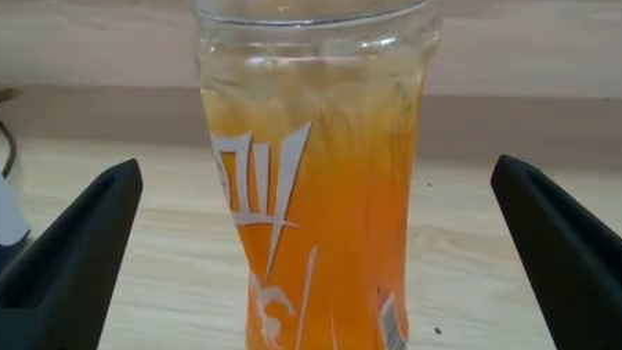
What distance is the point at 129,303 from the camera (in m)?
0.256

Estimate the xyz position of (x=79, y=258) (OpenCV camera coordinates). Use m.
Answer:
(-0.046, 0.016, 0.086)

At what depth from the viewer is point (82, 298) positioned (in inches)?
3.32

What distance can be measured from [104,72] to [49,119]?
9.6 centimetres

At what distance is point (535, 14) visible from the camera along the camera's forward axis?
41.6 centimetres

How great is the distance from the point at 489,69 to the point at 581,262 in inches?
15.74

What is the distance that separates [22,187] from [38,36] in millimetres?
254

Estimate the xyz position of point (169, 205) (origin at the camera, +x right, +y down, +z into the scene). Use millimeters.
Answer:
(-108, 23, 336)

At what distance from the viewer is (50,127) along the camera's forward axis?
461mm

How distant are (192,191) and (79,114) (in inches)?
8.88

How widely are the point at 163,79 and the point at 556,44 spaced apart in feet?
1.360

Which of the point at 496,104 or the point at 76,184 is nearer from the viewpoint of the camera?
the point at 76,184

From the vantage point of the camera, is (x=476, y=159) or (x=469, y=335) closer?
(x=469, y=335)

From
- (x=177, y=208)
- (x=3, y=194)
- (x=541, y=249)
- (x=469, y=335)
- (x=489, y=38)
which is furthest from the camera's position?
(x=489, y=38)

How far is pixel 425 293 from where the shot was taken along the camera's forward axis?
25.8cm

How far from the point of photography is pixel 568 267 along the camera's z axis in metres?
0.093

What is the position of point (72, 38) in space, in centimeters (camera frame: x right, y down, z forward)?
(-28.3, -16.2, 52.0)

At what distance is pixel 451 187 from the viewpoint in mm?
341

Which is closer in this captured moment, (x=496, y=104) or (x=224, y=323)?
(x=224, y=323)

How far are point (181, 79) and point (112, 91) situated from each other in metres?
0.087

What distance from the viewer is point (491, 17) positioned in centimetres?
42.2

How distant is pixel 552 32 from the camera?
42.3 cm

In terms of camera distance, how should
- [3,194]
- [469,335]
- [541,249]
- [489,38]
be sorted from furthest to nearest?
[489,38] → [3,194] → [469,335] → [541,249]
